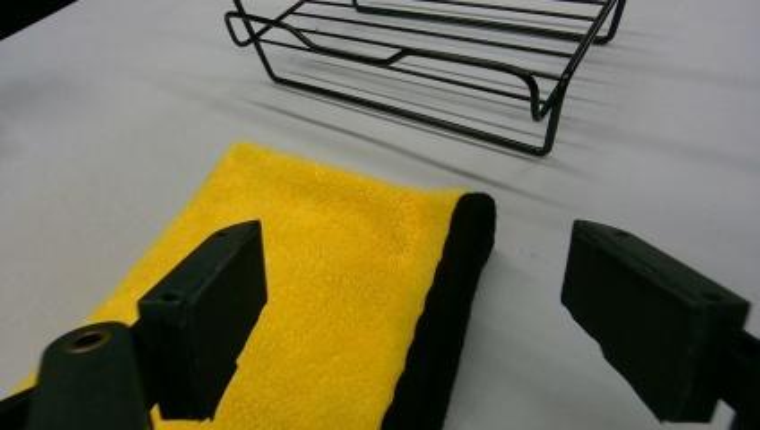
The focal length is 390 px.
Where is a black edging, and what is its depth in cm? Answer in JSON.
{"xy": [414, 412], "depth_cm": 12.0}
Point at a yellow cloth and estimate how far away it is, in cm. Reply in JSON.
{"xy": [357, 228], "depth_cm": 16.6}
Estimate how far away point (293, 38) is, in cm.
32.1
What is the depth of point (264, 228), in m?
0.178
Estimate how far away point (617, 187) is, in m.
0.173
